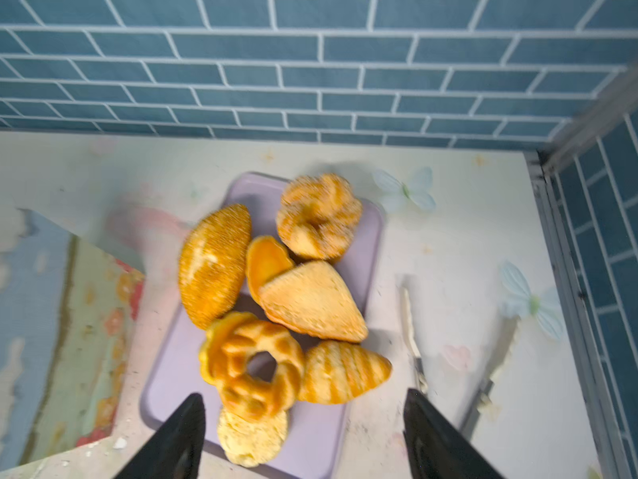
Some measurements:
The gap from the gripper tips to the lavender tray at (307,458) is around 31 centimeters.
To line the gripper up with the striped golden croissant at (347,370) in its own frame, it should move 6 centimeters right and 18 centimeters down.
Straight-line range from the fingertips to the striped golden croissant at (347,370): 25 centimeters.
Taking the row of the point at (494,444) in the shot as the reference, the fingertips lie above it.
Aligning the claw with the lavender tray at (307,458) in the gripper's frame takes 1 centimeter right and 28 centimeters down.
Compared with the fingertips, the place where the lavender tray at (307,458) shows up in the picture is lower.
